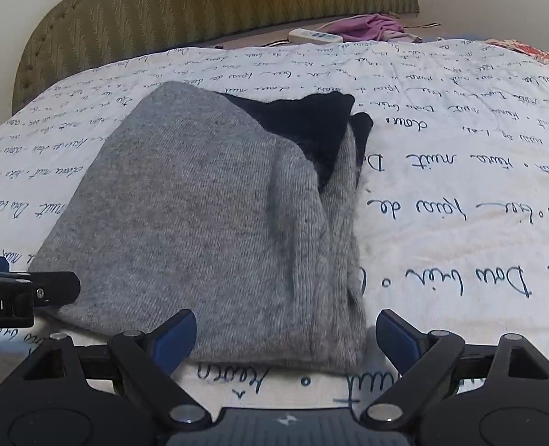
- What's the range from the camera to pixel (190, 177)? Answer in a sentence.
- The camera sees pixel (190, 177) at a depth of 0.21 meters.
- Next, the distance between pixel (144, 165) and pixel (139, 25). Answer in a sentence.
- Taking depth into account, pixel (144, 165) and pixel (139, 25) are 0.97 meters apart.
- Which is nearer to us in this shot, pixel (188, 205) or pixel (289, 72)? Answer in a sentence.
- Of the two, pixel (188, 205) and pixel (289, 72), the one nearest the camera is pixel (188, 205).
- camera to pixel (262, 327) longer than camera to pixel (144, 165)? Reply YES or NO.
- NO
- Pixel (139, 25) vs pixel (93, 223): is the first one farther from the camera? Reply YES or NO.
- YES
- Not the pixel distance, the real one: how far is pixel (262, 327) from pixel (289, 72)? Answer in a sentence.
- The estimated distance from pixel (289, 72) to pixel (262, 327) is 0.45 meters.
